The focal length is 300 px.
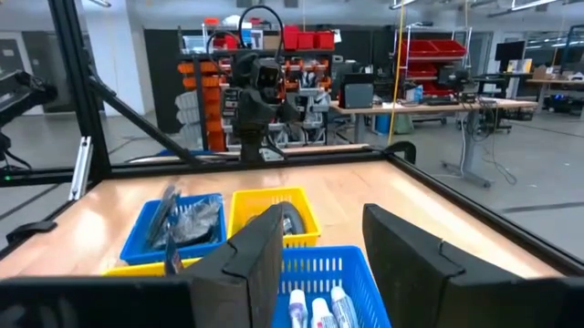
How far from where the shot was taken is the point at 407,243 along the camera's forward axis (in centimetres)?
7.3

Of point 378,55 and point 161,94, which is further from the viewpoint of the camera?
point 378,55

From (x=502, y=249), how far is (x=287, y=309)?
0.31 metres

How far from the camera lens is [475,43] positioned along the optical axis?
5.02 metres

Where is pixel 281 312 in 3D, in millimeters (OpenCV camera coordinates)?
(-13, 153, 308)

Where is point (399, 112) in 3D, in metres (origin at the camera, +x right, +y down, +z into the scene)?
(0.833, -0.429, 2.345)

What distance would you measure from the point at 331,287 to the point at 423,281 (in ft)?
0.93

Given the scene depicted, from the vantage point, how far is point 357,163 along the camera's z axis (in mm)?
785

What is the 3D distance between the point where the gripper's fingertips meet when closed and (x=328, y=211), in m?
0.43

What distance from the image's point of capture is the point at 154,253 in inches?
12.64

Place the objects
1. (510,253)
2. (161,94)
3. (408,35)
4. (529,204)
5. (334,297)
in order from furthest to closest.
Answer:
(408,35)
(161,94)
(529,204)
(510,253)
(334,297)

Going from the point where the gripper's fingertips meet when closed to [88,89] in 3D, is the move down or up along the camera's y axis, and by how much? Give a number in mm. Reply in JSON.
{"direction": "up", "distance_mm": 187}

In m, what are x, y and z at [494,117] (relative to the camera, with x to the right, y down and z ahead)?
(1.829, -0.453, 2.687)

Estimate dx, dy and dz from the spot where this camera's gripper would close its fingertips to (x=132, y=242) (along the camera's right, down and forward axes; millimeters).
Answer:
(-202, 72, 240)

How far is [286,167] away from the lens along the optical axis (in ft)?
2.53

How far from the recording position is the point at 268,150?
81.7cm

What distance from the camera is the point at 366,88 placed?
2331mm

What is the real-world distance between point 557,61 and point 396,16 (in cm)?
281.3

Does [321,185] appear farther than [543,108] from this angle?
No

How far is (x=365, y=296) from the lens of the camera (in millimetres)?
276

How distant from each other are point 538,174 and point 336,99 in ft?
7.43

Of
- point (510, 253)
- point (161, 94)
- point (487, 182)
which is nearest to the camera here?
point (510, 253)

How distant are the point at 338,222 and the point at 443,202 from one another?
0.22 meters

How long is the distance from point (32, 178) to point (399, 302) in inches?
34.48

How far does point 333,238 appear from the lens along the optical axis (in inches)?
17.65

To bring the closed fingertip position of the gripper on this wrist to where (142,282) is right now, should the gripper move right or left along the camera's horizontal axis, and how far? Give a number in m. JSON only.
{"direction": "left", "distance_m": 0.028}

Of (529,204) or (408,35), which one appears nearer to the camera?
(529,204)
